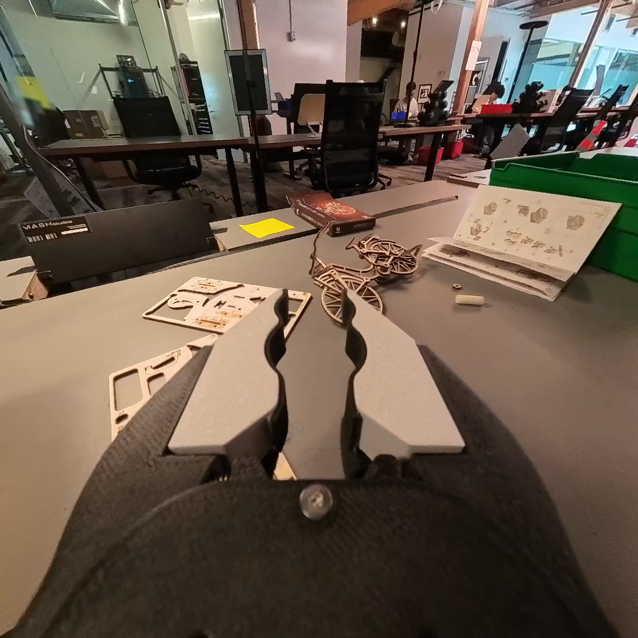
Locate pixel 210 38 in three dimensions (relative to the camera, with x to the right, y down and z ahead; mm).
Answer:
(-1954, -5044, 4806)

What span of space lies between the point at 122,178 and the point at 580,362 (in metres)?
5.80

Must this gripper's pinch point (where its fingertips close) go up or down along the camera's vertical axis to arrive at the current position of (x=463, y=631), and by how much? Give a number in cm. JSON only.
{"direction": "down", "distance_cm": 5.8}

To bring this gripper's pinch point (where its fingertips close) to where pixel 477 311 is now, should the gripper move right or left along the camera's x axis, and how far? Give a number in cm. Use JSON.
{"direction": "right", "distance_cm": 16.9}

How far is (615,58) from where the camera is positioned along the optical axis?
14.799ft

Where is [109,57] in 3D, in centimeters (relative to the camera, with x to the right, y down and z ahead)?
(-329.7, -410.6, 420.6)

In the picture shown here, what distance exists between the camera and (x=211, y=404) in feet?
0.24

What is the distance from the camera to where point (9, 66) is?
3.80 meters

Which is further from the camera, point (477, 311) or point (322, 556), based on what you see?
point (477, 311)

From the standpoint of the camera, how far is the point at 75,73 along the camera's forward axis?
411.3 centimetres

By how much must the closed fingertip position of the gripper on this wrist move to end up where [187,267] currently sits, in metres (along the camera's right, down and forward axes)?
(-0.189, -0.059, 0.232)

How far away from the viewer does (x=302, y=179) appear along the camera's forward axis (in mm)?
4210

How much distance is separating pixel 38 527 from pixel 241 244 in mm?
387

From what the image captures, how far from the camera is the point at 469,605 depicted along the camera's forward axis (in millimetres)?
39

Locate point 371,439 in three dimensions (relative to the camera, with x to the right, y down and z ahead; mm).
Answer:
(14, 32, 70)

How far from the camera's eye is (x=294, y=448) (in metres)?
0.17

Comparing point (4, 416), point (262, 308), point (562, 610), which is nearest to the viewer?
point (562, 610)

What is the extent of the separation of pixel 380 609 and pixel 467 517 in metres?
0.02

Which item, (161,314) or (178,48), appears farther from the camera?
(178,48)

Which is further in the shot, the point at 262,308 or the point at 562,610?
the point at 262,308

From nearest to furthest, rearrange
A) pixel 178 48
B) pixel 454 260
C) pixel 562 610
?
pixel 562 610, pixel 454 260, pixel 178 48

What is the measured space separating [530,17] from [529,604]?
8.47 m

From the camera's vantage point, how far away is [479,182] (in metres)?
0.73

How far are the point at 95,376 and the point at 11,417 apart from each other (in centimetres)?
5.3

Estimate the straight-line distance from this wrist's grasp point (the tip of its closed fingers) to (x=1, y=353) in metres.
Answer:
0.32

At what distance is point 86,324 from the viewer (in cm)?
28.2

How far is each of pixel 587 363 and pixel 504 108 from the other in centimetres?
491.9
